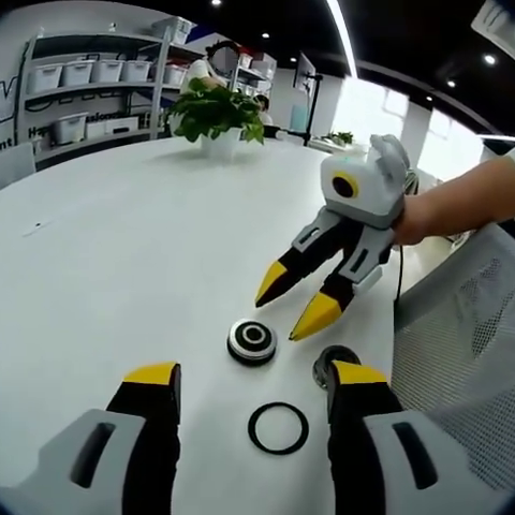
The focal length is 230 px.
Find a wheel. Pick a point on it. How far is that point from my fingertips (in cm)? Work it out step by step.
Where the fingertips would meet: pixel (269, 367), depth ≈ 11.6 cm
Wheel: pixel (251, 339), depth ≈ 18.1 cm
Forward = object depth − fingertip depth = 18.1 − 11.6 = 6.5 cm
Right of the fingertips ≈ -1.3 cm
Down from the fingertips ≈ 0.7 cm
Distance = √(forward² + right² + down²) = √(6.5² + (-1.3)² + 0.7²) = 6.7 cm
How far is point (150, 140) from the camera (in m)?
2.06
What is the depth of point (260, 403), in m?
0.15
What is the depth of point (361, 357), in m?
0.20
